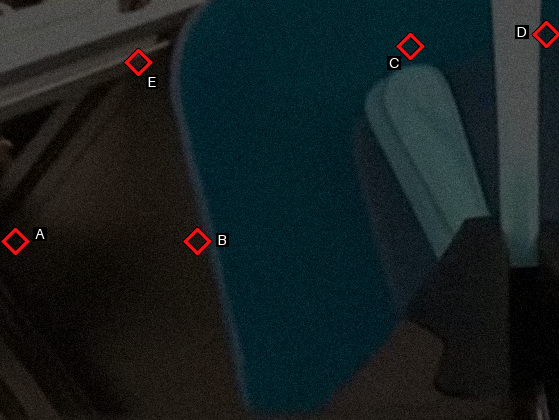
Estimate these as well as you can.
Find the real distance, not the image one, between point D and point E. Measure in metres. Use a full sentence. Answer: The straight-line distance between point D and point E is 0.119 m.
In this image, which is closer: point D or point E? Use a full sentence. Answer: Point D and point E differ in depth, and the closer of them is point D.
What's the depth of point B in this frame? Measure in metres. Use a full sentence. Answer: Along the camera's viewing axis, point B is 0.239 m out.
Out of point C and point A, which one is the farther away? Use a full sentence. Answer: In terms of distance to the camera, between point C and point A the larger belongs to point A.
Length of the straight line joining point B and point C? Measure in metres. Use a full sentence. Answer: The actual distance between point B and point C is close to 0.088 m.
